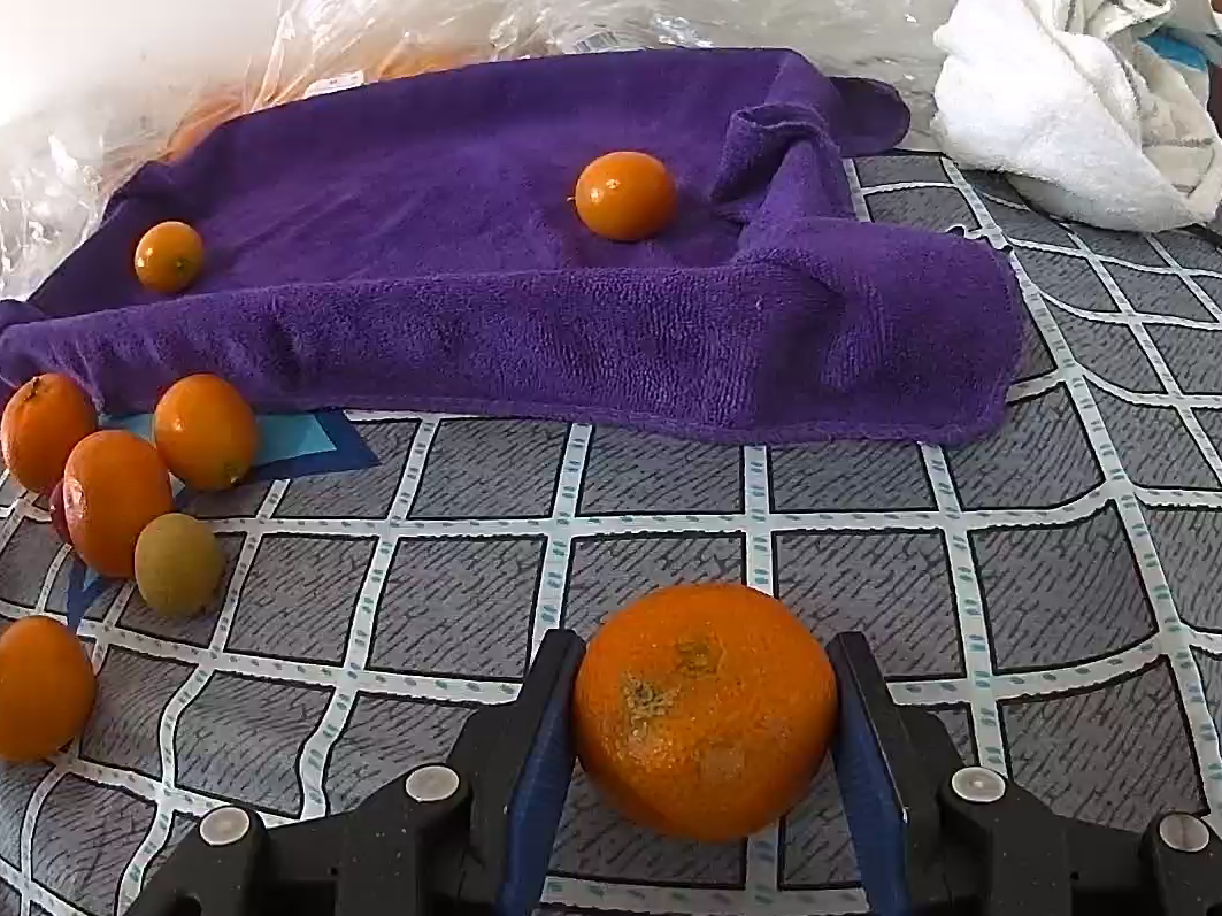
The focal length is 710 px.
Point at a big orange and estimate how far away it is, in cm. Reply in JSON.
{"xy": [702, 710], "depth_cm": 9.2}
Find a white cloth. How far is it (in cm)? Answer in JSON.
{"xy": [1082, 78], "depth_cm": 20.1}
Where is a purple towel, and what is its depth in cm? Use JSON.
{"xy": [484, 285], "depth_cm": 16.0}
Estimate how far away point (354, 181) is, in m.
0.291
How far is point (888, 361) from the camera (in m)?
0.156
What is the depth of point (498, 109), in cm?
30.8
